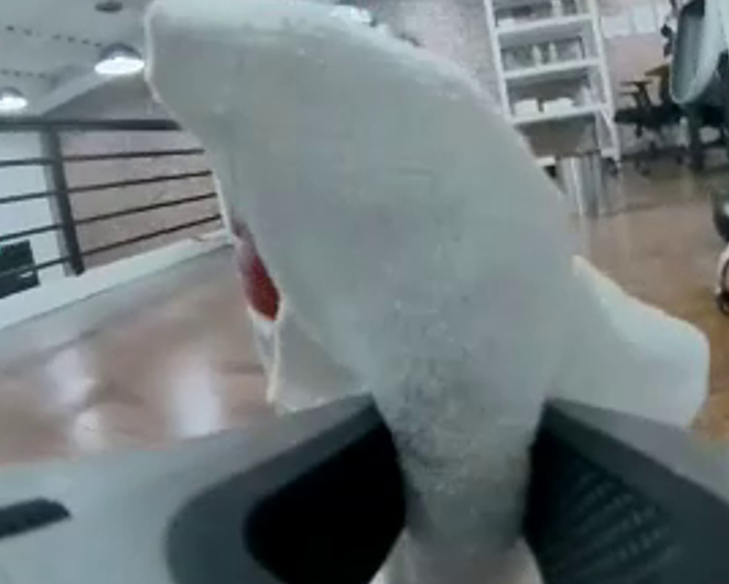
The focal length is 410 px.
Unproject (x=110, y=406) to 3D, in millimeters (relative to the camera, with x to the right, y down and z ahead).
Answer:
(-548, 260, 882)

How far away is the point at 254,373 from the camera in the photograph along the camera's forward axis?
92.1cm

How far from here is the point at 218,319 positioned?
4.420 ft

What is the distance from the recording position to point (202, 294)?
1.73 m

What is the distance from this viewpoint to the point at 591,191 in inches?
66.24

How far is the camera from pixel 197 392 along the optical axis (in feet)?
2.89

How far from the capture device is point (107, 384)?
996mm

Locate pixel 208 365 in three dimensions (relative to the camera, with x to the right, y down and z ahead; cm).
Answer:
(-37.2, 18.0, 101.7)

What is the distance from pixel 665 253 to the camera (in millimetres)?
949

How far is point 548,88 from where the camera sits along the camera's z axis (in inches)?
127.86

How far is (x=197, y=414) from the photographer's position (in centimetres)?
79.9
